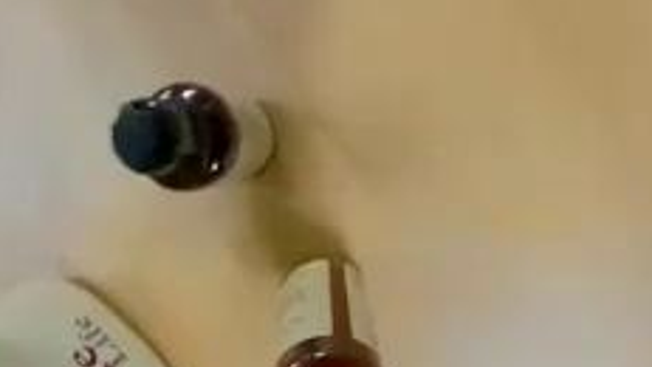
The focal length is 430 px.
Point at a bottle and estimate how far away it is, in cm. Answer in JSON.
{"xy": [182, 136], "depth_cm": 10.2}
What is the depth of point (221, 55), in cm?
17.1
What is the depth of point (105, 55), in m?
0.177
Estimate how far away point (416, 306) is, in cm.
17.3
